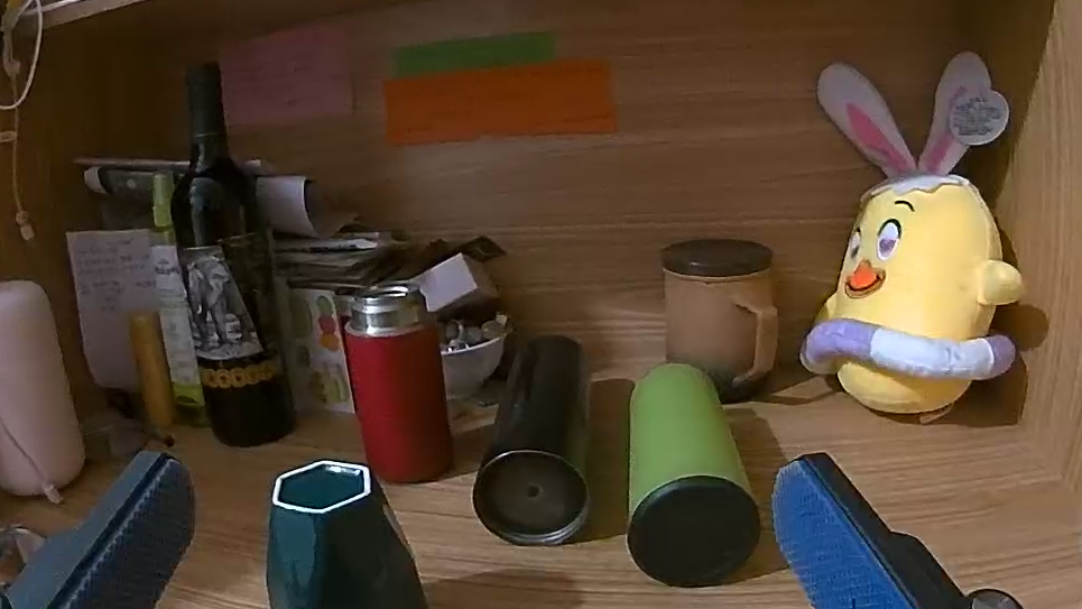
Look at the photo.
Which way the red flask moves to reach the green tumbler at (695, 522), left or right in the image: right.
Carrying the mug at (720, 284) to the red flask means a horizontal move to the left in the frame.
Vertical direction in the photo, the red flask to the green tumbler: down.
the on-screen vertical direction for getting the green tumbler to the mug is up
the depth move for the mug to reach the green tumbler, relative to the camera, is closer
